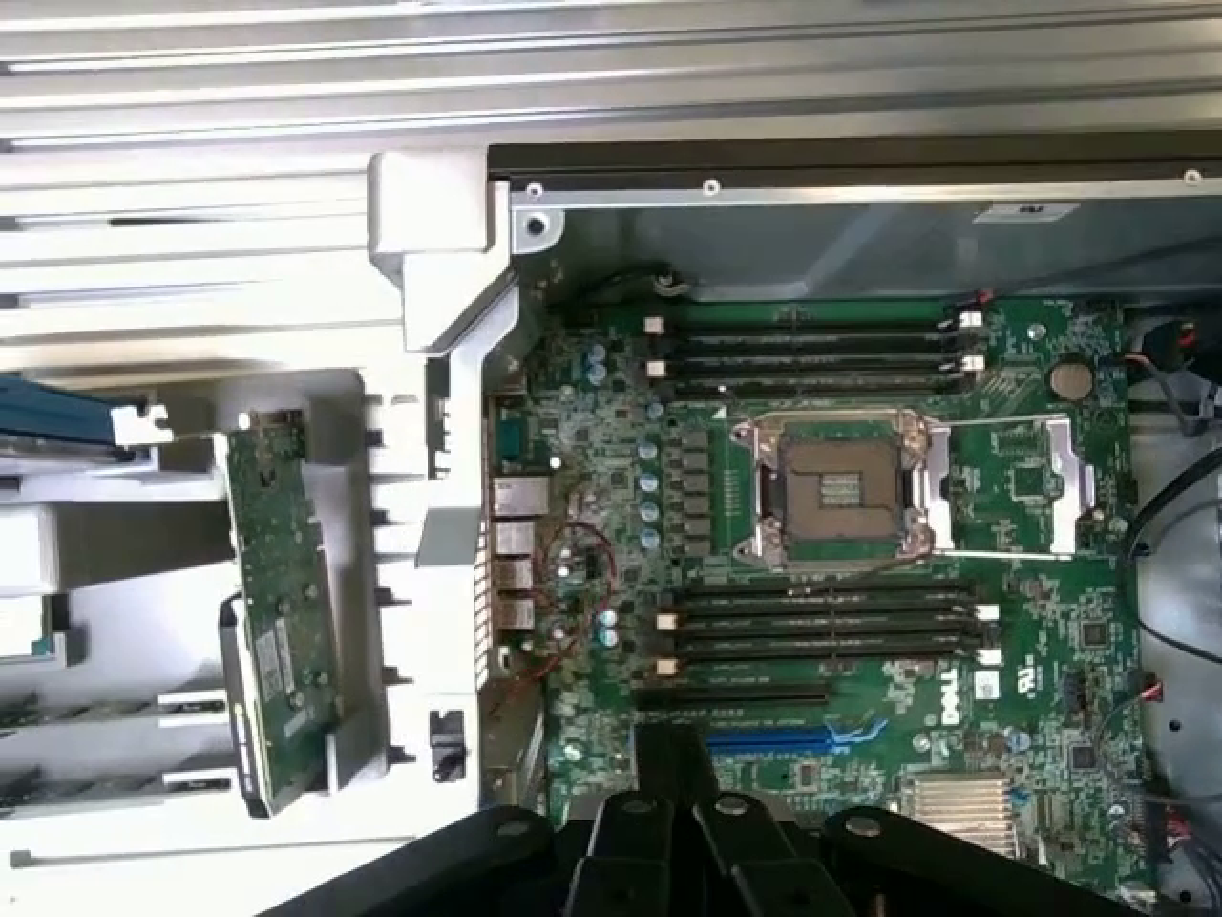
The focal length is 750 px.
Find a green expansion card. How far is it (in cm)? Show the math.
Pixel: (277, 640)
Edges: (256, 414), (291, 800)
Span in the image = √((291 - 256)² + (800 - 414)²) = 388 px
Physical span ≈ 16.1 cm
Depth = focal length · physical span / span in the image = 750 · 16.1 / 388 = 31.1 cm
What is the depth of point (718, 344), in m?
0.361
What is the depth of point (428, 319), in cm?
21.5
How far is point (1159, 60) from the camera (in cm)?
38.0
